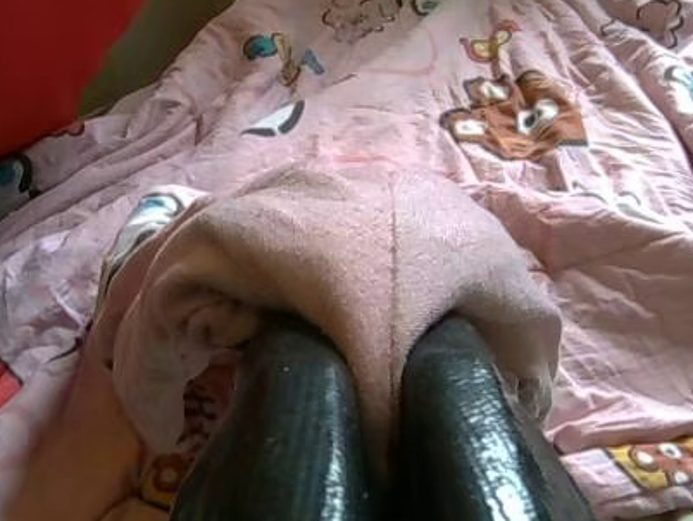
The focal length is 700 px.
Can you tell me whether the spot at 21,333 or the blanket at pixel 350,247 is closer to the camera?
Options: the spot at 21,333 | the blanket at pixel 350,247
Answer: the blanket at pixel 350,247
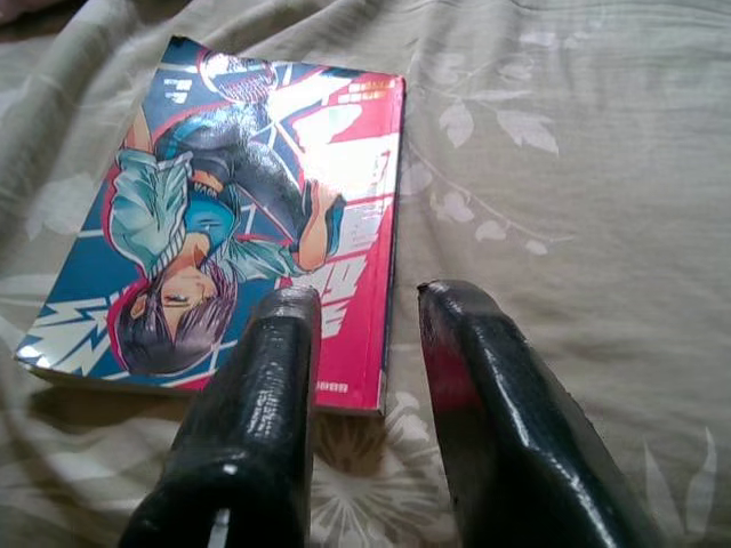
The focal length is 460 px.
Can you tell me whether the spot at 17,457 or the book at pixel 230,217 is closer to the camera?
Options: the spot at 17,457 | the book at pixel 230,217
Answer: the spot at 17,457
